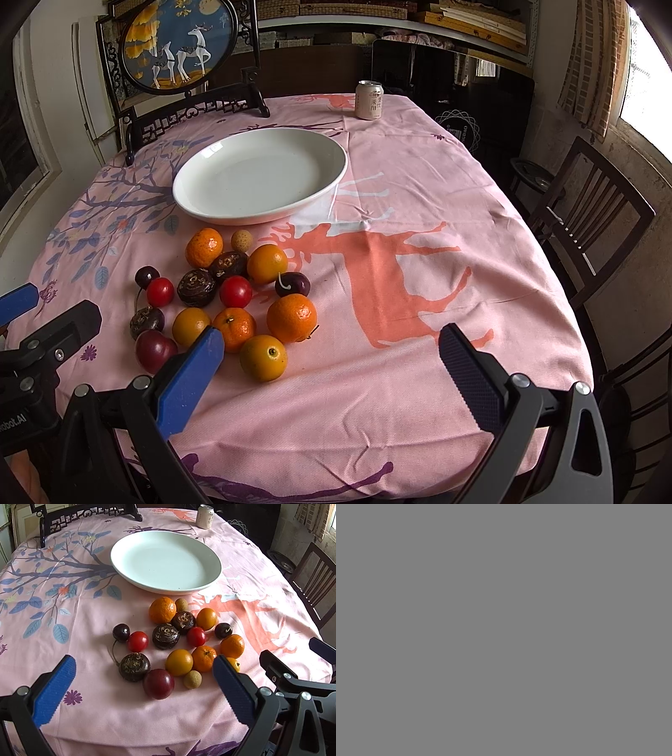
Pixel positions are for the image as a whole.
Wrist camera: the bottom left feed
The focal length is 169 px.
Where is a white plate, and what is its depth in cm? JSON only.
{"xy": [209, 558], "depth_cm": 38.8}
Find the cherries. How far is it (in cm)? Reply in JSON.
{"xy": [121, 632], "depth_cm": 23.9}
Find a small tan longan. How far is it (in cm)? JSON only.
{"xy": [192, 679], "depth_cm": 19.7}
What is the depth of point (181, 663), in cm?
20.5
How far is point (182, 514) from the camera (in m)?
0.679
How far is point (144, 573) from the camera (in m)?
0.357
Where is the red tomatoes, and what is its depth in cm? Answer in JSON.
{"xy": [138, 641], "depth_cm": 23.2}
